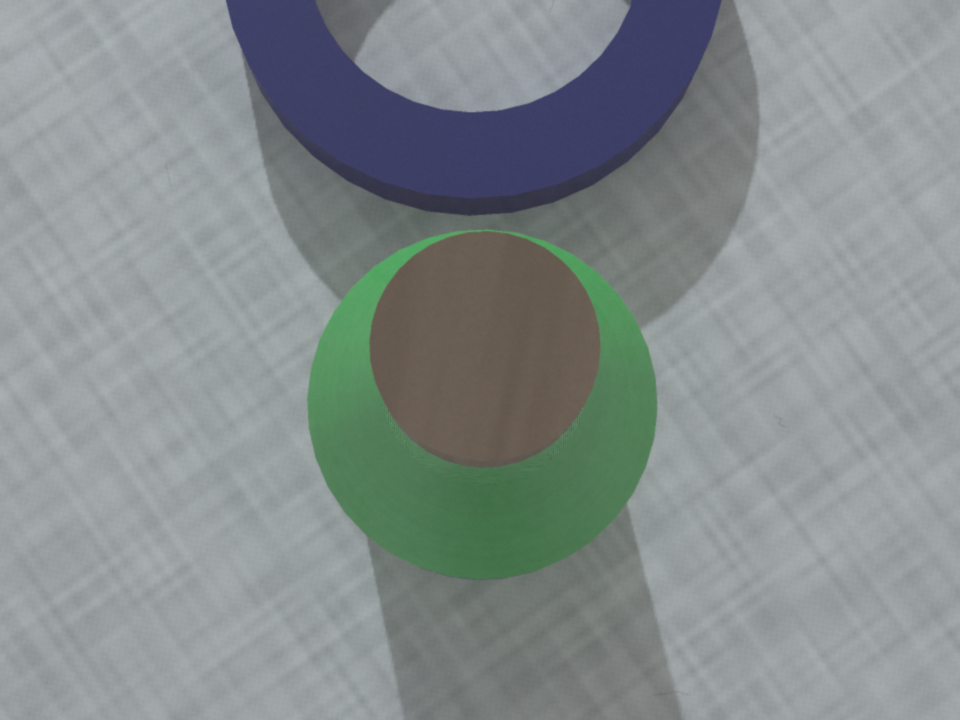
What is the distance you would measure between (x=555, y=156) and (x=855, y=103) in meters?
0.078

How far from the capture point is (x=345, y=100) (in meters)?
0.502

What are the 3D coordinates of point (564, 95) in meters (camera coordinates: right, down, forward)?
(0.019, -0.060, 0.502)

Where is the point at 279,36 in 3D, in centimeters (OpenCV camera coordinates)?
(-4.5, -7.3, 50.4)

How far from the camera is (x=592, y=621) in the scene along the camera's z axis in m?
0.515

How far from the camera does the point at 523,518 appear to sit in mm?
355

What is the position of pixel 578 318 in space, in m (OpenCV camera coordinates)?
(0.013, -0.005, 0.289)

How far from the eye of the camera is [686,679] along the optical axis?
51.3 cm

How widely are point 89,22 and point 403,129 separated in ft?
0.278

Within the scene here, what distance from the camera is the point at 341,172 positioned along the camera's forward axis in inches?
20.36

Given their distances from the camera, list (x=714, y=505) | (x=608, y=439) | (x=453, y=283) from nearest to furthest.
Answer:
(x=453, y=283), (x=608, y=439), (x=714, y=505)

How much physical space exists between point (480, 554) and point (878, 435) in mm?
178

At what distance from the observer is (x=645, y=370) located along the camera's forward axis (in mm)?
376

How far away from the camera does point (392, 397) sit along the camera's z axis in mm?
288

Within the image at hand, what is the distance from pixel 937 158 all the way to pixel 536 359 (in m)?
0.262

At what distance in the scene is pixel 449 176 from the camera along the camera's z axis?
1.642ft

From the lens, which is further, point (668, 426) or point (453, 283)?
point (668, 426)

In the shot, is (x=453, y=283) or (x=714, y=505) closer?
(x=453, y=283)

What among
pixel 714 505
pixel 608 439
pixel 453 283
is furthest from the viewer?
pixel 714 505

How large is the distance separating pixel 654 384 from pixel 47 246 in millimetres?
196

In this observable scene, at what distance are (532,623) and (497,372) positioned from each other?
234mm

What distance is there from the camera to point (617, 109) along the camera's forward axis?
19.77 inches
